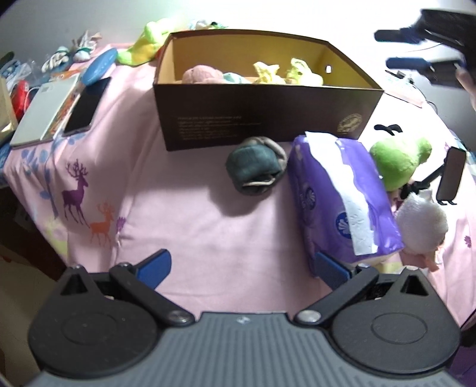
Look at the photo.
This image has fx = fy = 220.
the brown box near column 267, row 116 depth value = 264 mm.
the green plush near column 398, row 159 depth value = 248 mm.
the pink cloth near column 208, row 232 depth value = 244 mm.
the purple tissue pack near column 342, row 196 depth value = 185 mm.
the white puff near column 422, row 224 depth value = 208 mm.
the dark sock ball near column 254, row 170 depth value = 238 mm.
